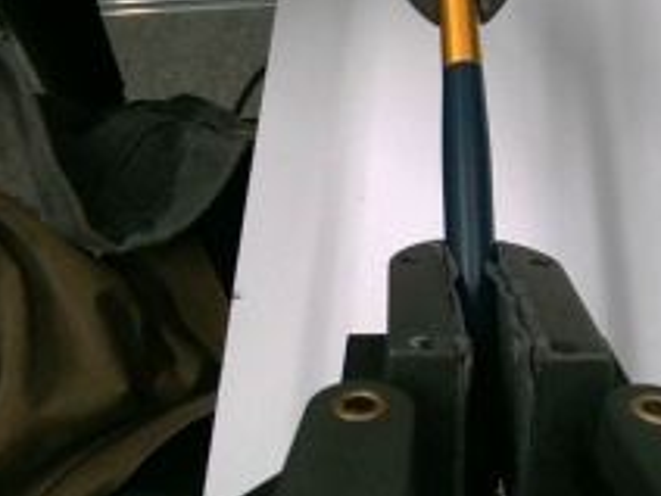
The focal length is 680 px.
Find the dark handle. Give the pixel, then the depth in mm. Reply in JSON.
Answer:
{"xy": [466, 160], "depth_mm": 111}

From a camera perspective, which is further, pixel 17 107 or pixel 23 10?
pixel 23 10

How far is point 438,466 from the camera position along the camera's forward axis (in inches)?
3.00

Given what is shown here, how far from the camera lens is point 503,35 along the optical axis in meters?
0.286

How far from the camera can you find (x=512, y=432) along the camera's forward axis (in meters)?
0.081

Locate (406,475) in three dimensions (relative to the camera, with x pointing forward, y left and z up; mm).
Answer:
(61, -7, -20)

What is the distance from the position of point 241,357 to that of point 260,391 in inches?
0.58

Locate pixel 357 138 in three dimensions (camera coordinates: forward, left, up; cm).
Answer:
(27.5, -1.1, 4.4)

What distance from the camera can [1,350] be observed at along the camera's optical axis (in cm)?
32.2

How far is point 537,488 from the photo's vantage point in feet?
0.246

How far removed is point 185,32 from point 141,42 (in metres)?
0.079

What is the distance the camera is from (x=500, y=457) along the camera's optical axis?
0.282 ft

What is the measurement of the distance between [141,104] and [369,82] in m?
0.191

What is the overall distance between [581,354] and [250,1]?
122.1 cm

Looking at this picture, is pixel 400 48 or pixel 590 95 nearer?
pixel 590 95

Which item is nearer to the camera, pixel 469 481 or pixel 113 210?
pixel 469 481

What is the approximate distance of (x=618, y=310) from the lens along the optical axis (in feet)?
0.715

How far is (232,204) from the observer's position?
0.363m
